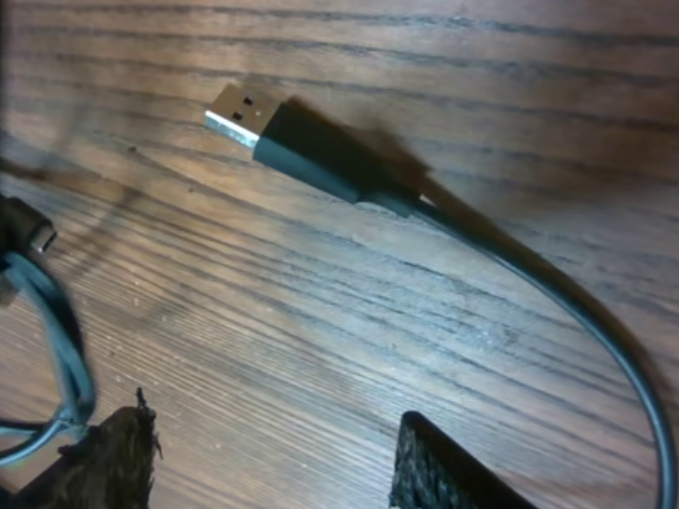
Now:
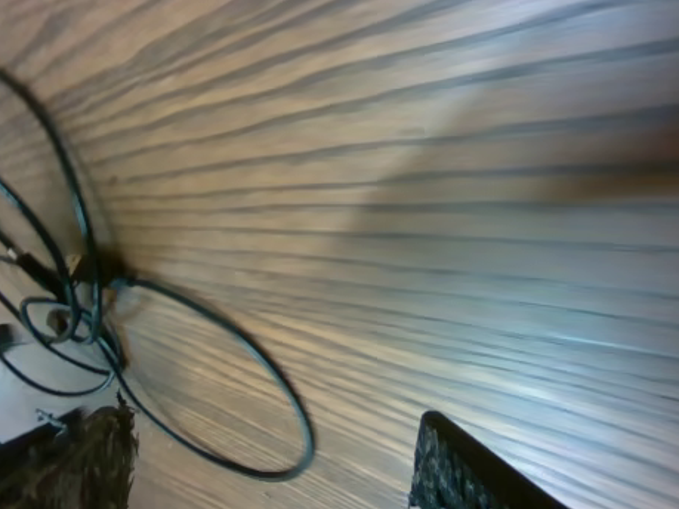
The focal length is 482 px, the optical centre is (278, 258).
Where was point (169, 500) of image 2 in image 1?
[160, 499]
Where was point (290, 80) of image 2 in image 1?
out of view
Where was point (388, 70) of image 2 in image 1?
out of view
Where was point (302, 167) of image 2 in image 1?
out of view
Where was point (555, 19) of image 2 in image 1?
out of view
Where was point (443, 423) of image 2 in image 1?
on the gripper
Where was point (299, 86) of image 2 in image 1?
out of view
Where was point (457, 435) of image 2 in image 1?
on the gripper
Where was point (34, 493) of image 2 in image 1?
on the gripper
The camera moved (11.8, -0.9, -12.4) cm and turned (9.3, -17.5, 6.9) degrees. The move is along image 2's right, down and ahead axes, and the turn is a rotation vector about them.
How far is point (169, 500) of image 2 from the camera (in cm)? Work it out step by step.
Match in image 1: (160, 499)
Lens distortion: small
With the camera's turn undone = (160, 499) rotated by (-9.3, 17.5, -6.9) degrees = (342, 605)
Disparity in x = 342 - 169 = 173 px
Pixels from centre = 342 - 278 = 64 px
Depth = (focal length * move right - pixels from centre * move ahead) / disparity = (482 * 11.8 - 64 * (-12.4)) / 173 = (5687.6 - (-793.6)) / 173 = 6481.2 / 173 = 37.5 cm
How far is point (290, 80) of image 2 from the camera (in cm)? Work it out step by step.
Match in image 1: out of view, so can't triangulate
Depth ~ 13.1 cm
